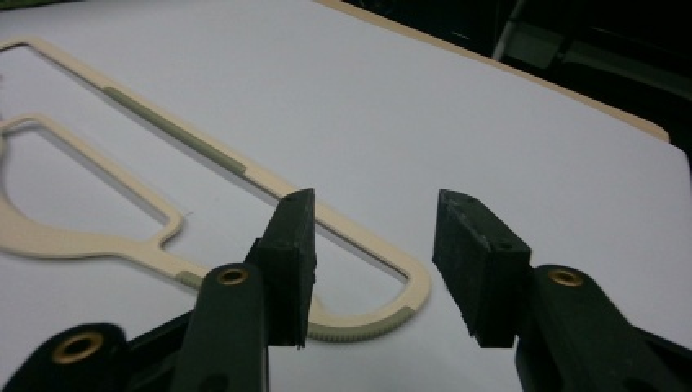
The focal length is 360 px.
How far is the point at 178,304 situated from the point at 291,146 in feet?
0.467

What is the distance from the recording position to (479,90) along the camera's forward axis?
391 millimetres

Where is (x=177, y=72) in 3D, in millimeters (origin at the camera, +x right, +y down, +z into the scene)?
(-158, -116, 332)

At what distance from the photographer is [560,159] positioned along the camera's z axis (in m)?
0.313

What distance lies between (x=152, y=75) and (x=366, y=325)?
29.3cm

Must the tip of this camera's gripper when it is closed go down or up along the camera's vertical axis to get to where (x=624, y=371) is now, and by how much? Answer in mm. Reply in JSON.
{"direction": "down", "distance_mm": 17}

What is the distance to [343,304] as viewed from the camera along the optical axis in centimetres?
18.5

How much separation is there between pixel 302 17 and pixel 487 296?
0.499m

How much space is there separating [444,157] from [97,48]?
34.9 centimetres

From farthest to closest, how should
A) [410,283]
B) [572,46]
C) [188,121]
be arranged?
[572,46], [188,121], [410,283]

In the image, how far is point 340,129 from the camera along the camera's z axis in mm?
299

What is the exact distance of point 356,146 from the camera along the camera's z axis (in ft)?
0.939

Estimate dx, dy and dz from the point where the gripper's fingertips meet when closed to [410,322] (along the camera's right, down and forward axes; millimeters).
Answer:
(25, 59, 70)

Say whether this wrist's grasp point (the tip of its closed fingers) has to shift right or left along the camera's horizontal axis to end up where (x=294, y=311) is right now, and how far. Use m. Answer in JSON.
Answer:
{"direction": "left", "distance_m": 0.020}

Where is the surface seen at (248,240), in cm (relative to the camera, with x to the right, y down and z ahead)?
(-5.6, 2.6, 20.5)

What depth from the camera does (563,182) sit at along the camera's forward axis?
0.946ft

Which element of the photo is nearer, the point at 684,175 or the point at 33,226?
the point at 33,226

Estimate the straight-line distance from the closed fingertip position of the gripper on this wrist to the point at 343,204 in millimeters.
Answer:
125

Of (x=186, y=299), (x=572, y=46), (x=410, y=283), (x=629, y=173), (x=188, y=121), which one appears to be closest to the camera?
(x=186, y=299)

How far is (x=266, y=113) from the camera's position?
30.3 cm

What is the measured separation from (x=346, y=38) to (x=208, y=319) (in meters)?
0.451

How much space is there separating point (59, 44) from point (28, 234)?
24.9 cm

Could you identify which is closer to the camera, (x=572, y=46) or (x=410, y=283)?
(x=410, y=283)

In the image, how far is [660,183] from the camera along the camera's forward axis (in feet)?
1.005

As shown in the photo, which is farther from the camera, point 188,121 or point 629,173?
point 629,173

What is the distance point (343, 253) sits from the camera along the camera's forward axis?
0.208 meters

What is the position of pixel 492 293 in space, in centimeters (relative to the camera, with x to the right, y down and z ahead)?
(3.1, 2.0, 7.4)
